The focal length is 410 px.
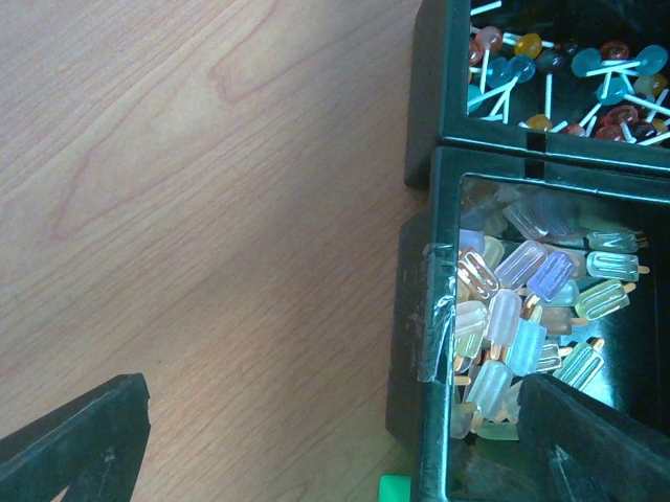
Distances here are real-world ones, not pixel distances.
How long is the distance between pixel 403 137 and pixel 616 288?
0.449 feet

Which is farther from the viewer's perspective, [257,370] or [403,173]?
[403,173]

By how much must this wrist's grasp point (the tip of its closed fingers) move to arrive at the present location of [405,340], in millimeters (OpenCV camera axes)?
(32, 3, 82)

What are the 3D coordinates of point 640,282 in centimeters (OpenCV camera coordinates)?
(16.7, 1.6, 21.9)

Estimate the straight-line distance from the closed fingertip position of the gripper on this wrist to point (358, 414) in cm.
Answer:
11.0

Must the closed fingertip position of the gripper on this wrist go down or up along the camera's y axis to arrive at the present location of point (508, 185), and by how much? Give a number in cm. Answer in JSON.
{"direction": "up", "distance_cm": 5.8}

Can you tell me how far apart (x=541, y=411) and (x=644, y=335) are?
0.589 feet

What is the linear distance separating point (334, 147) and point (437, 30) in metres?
0.08

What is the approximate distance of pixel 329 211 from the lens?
209 millimetres

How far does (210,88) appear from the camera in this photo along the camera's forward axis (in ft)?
0.69

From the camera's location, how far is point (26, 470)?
0.06 metres

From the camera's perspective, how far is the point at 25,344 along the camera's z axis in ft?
0.60

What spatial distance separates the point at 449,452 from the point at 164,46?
0.744ft

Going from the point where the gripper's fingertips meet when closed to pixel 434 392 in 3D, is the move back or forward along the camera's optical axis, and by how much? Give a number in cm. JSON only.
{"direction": "forward", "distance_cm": 2.8}

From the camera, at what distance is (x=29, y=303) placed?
0.19m

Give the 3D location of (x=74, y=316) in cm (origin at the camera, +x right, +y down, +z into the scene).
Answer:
(-11.8, 2.9, 18.7)

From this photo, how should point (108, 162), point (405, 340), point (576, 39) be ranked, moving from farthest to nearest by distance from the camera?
1. point (576, 39)
2. point (108, 162)
3. point (405, 340)

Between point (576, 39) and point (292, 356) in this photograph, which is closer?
point (292, 356)

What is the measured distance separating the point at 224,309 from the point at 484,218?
12.7cm

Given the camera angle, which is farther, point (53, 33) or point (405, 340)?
point (53, 33)

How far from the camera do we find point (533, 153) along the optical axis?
139 mm

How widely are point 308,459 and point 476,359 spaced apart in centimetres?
9.3

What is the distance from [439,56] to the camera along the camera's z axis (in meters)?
0.15

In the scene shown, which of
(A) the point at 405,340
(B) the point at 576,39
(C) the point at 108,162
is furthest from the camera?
(B) the point at 576,39

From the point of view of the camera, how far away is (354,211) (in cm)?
21.1

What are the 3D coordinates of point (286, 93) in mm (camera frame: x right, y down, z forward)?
(-24, -84, 216)

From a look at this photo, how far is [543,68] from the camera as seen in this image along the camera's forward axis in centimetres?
22.4
